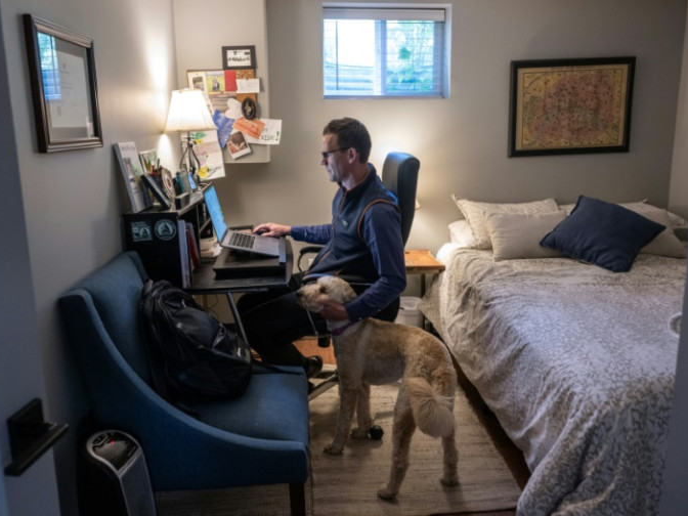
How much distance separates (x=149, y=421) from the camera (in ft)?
5.34

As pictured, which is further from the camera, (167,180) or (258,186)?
(258,186)

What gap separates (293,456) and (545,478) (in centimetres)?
82

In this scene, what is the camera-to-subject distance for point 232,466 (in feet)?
5.45

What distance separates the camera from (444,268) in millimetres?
3476

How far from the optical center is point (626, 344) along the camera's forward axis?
208 centimetres

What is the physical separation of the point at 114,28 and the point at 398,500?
81.8 inches

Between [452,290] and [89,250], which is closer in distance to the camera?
[89,250]

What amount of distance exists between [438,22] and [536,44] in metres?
0.64

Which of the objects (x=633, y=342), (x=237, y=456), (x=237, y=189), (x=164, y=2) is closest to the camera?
(x=237, y=456)

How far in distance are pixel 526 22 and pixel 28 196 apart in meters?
3.24

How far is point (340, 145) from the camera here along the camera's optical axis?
8.00ft

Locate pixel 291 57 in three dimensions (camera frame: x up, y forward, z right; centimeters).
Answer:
(123, 357, -32)

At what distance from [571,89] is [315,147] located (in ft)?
5.54

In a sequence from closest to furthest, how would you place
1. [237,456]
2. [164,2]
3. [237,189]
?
[237,456]
[164,2]
[237,189]

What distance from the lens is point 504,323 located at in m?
2.55

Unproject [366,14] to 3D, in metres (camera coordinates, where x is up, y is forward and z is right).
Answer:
(1.53, 3.68, 0.14)

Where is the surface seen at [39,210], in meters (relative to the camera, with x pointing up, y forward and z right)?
(0.13, 1.52, -0.80)

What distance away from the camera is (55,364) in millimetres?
1584

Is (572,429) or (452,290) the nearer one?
(572,429)

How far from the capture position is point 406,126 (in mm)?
3714

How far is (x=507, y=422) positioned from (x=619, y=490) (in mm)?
659

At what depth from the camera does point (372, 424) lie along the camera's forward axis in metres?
2.62
